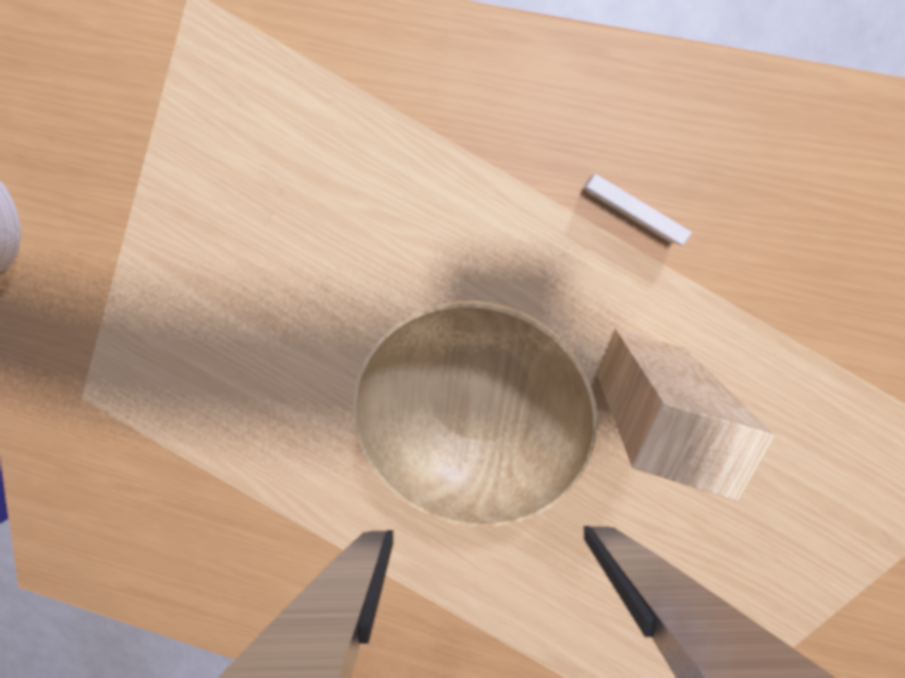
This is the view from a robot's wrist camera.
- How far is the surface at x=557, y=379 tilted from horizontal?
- 39 degrees.
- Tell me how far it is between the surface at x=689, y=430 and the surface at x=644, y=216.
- 119 mm.
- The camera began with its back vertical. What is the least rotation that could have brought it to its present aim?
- 71 degrees.
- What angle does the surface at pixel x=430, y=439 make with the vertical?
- 57 degrees.
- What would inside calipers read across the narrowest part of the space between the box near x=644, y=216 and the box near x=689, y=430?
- 58 mm.
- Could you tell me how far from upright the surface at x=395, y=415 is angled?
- 47 degrees.
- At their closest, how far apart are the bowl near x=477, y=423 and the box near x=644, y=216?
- 74 mm.
